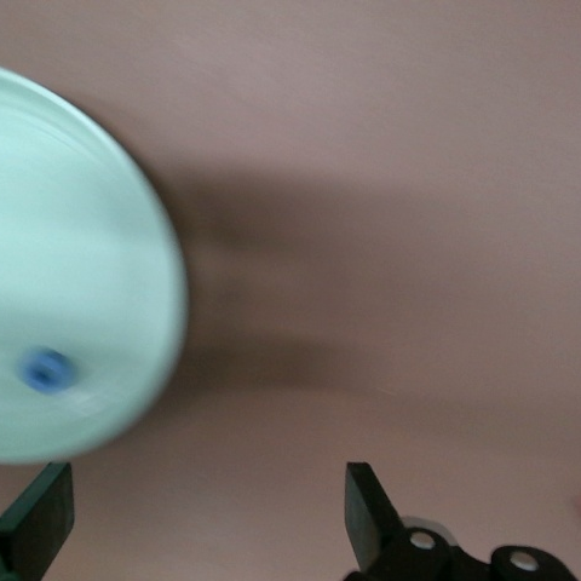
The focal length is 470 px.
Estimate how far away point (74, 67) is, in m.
0.212
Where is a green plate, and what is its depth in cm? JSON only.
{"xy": [0, 212], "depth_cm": 23.1}
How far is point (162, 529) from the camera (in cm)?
30.3
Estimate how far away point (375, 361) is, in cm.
26.0
